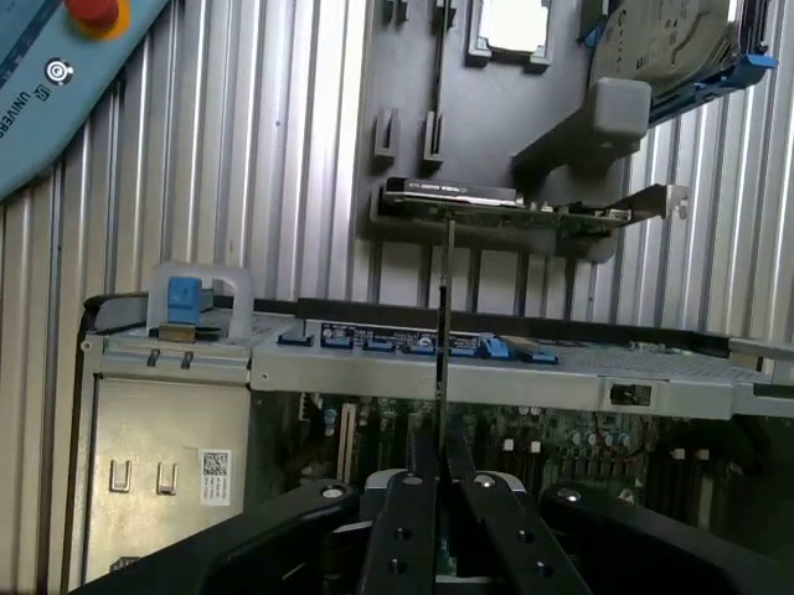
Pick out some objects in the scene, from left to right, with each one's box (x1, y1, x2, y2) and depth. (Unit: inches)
open metal server chassis: [65, 295, 794, 588], 10.4 in
silver processor chip: [479, 0, 548, 56], 14.2 in

